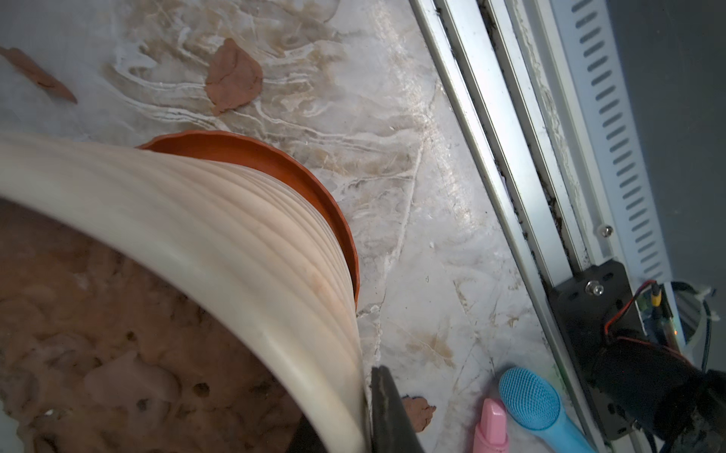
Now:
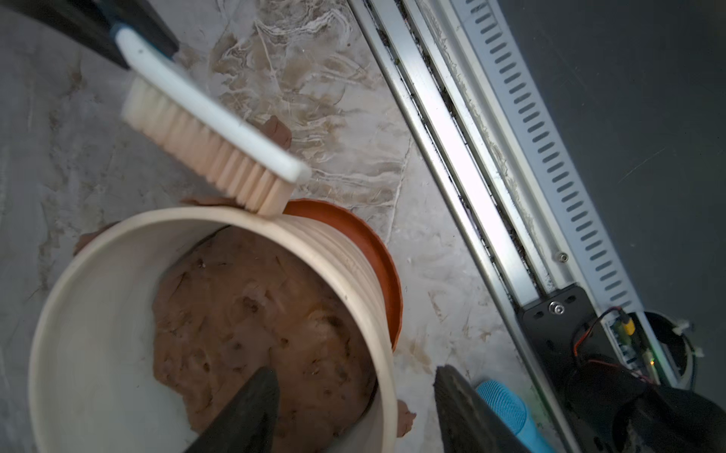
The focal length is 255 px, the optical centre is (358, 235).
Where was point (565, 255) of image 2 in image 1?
[610, 228]
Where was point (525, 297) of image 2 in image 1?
[558, 276]
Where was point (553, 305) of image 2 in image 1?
[590, 285]
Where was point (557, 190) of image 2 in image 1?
[610, 150]
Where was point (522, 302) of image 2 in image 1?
[554, 283]
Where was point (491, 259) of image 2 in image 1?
[524, 236]
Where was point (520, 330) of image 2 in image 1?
[550, 312]
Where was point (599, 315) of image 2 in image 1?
[634, 291]
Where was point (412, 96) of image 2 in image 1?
[438, 13]
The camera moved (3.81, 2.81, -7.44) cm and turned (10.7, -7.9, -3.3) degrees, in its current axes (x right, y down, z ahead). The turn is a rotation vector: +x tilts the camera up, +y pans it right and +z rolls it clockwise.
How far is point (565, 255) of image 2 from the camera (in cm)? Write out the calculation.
In image 1: (610, 228)
Lens distortion: small
With the camera's turn undone = (610, 228) rotated by (-10.7, 7.9, 3.3) degrees = (696, 298)
Disparity in x = 696 - 565 = 131 px
Pixels from centre = 696 - 358 = 338 px
Depth = (focal length * move right - pixels from centre * move ahead) / disparity = (255 * 3.81 - 338 * (-7.44)) / 131 = (971.55 - (-2514.72)) / 131 = 3486.27 / 131 = 26.6 cm
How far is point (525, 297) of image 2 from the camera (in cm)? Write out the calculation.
In image 1: (558, 276)
Lens distortion: small
With the camera's turn undone = (558, 276) rotated by (-10.7, 7.9, 3.3) degrees = (632, 352)
Disparity in x = 632 - 525 = 107 px
Pixels from centre = 632 - 358 = 274 px
Depth = (focal length * move right - pixels from centre * move ahead) / disparity = (255 * 3.81 - 274 * (-7.44)) / 107 = (971.55 - (-2038.56)) / 107 = 3010.11 / 107 = 28.1 cm
